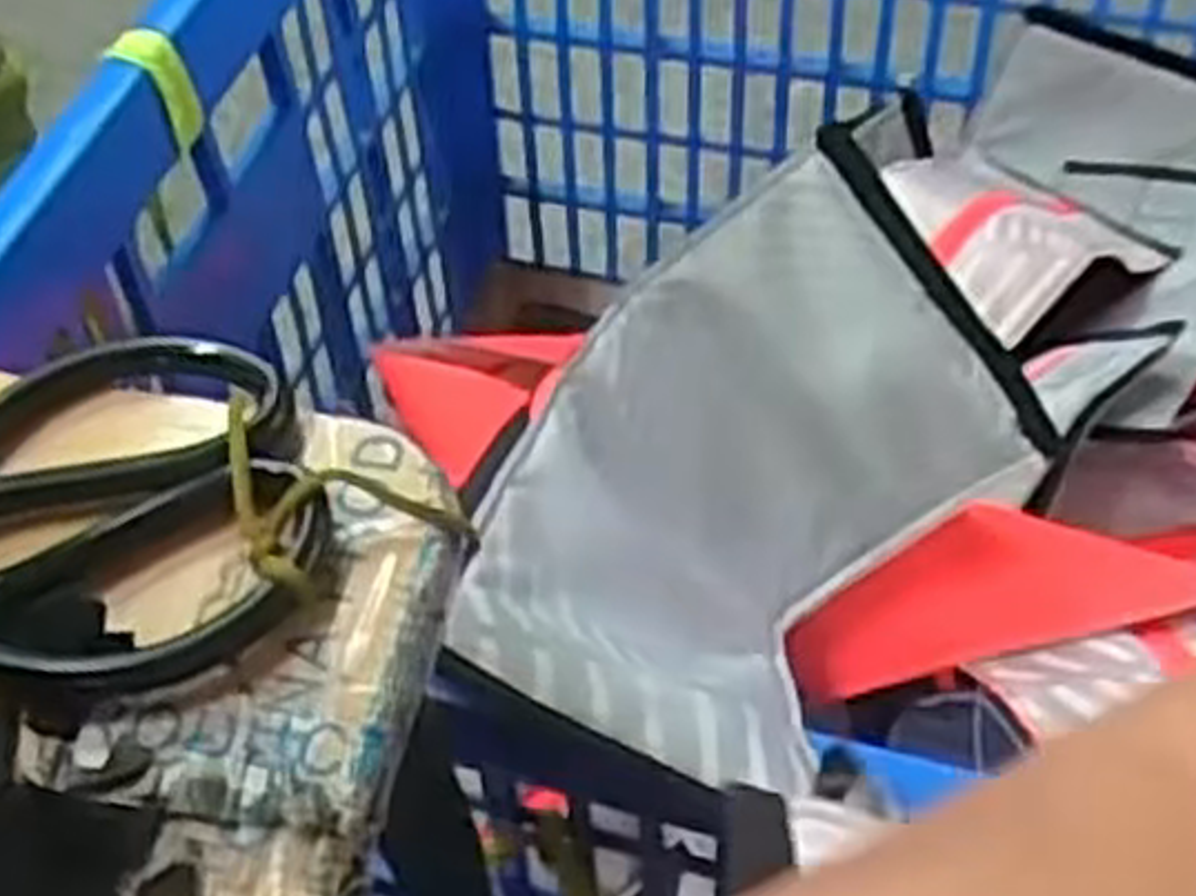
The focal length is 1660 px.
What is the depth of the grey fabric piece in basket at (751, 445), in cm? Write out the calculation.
Edges: (923, 107), (485, 676)
Actual size ≈ 23.6 cm
Apparent size = √((923 - 485)² + (676 - 107)²) = 718 px
Depth = focal length · actual size / apparent size = 1660 · 23.6 / 718 = 54.6 cm
